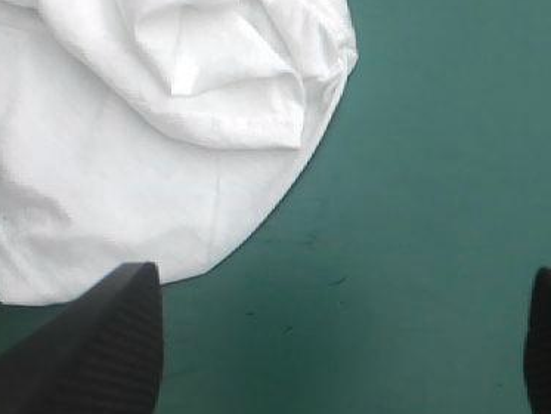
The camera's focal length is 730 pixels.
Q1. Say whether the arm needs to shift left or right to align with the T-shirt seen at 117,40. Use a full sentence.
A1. In the photo, the T-shirt seen at 117,40 is found to the left of the gripper.

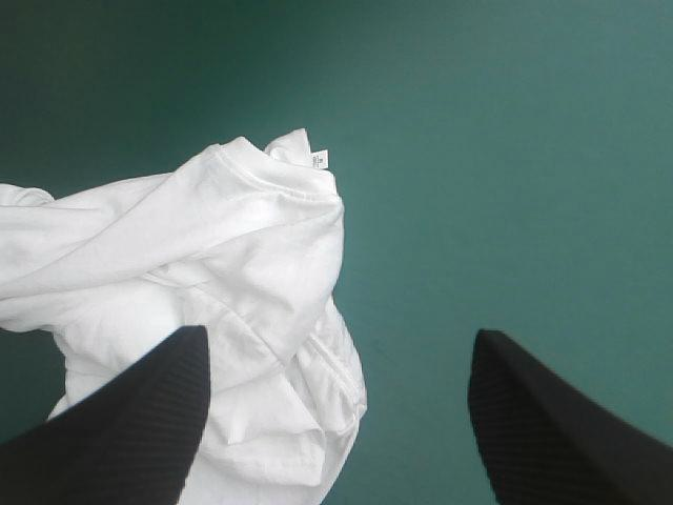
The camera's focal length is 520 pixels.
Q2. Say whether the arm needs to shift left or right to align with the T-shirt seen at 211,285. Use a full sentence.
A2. In the photo, the T-shirt seen at 211,285 is found to the left of the gripper.

